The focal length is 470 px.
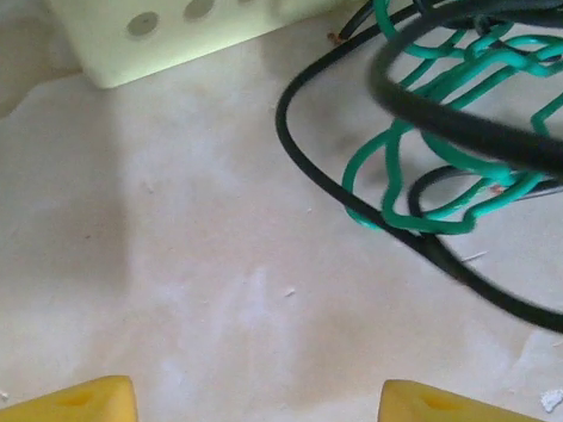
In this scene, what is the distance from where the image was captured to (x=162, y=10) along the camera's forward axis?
0.352ft

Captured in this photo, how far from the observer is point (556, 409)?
0.395 ft

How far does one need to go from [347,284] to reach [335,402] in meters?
0.029

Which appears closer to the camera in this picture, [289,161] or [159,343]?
[159,343]

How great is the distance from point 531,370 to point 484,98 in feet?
0.271

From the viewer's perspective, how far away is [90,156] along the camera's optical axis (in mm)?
119

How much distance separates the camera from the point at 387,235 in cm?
12.9

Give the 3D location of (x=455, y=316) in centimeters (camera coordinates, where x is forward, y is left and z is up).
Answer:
(12.4, -4.5, -2.8)

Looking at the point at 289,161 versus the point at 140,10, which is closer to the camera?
the point at 140,10

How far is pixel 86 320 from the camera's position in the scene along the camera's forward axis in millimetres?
105

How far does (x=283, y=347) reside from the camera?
0.368 feet

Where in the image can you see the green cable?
(394, 168)

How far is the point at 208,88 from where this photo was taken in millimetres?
134

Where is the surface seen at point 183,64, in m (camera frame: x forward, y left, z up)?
(0.135, 0.028, 0.042)

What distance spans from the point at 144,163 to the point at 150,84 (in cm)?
2.5

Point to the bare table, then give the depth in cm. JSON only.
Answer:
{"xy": [119, 241], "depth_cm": 11.3}

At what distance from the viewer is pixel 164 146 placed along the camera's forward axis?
0.125 metres
